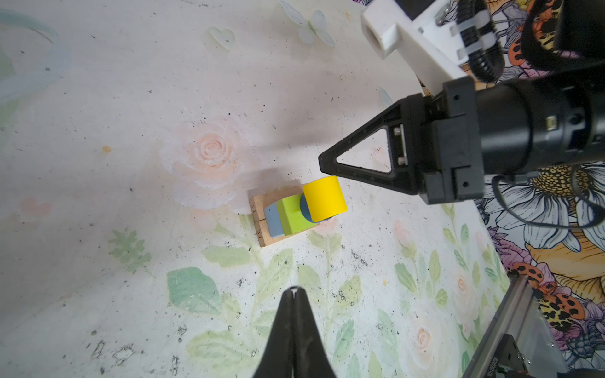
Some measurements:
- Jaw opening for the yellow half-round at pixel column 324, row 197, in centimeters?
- 3 centimeters
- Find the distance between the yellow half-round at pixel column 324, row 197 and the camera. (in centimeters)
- Looks like 17 centimeters.
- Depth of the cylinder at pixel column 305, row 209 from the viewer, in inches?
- Approximately 7 inches.
